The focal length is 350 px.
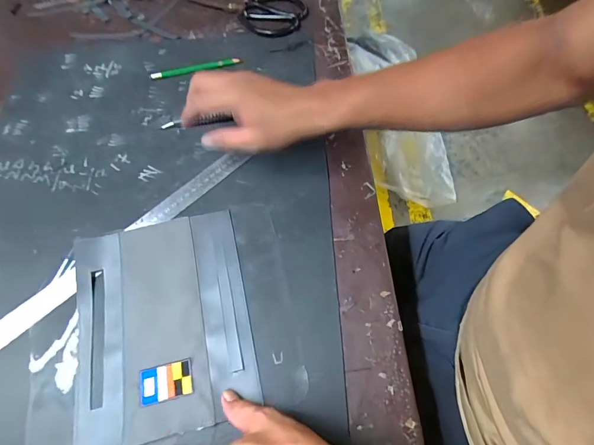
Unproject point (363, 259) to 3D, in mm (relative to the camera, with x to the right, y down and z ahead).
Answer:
(75, 42, 390)

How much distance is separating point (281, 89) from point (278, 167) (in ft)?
0.375

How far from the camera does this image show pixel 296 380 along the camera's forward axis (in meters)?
0.331

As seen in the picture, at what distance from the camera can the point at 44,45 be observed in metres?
0.597

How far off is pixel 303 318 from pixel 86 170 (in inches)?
13.64

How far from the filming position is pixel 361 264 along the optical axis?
388mm

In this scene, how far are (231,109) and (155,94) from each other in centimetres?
22.6

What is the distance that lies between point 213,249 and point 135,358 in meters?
0.132

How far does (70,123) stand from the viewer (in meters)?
0.503

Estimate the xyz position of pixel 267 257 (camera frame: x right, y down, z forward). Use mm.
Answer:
(-33, 39, 387)

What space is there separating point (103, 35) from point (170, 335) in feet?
1.809

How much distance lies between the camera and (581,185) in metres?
0.289

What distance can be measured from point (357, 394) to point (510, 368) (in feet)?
0.435

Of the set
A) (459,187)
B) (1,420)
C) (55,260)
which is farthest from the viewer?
(459,187)

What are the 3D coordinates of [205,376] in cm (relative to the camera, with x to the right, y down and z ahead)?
(-8.9, 14.9, 33.6)

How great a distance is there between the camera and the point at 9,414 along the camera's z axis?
330mm

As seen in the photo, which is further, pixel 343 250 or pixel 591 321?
pixel 343 250

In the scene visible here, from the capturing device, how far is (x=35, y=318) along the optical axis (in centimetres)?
37.2

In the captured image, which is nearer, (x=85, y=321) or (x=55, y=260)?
(x=85, y=321)

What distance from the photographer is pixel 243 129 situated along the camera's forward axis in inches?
14.63

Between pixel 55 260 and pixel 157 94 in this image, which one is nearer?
pixel 55 260

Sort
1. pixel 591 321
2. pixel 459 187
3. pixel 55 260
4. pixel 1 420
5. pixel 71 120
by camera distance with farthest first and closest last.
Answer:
pixel 459 187
pixel 71 120
pixel 55 260
pixel 1 420
pixel 591 321

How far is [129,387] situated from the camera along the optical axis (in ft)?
1.099
